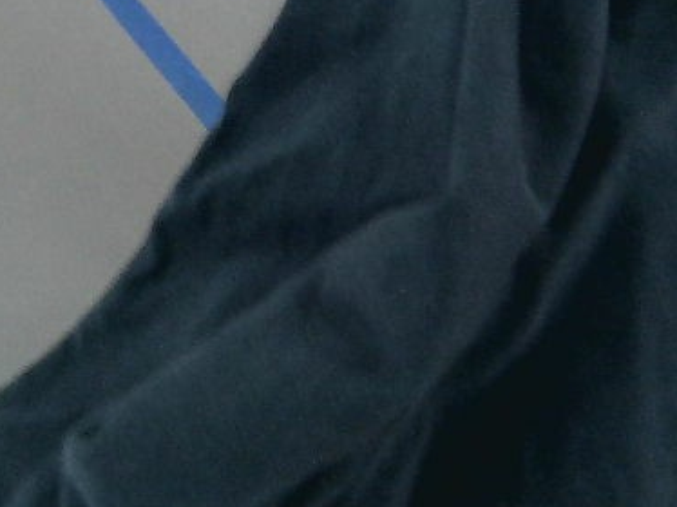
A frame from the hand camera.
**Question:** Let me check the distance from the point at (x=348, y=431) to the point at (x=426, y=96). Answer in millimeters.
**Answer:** Around 86 mm

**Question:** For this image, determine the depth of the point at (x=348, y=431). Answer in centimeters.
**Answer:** Around 18.9 cm

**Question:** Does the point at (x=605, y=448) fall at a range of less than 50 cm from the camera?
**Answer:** Yes

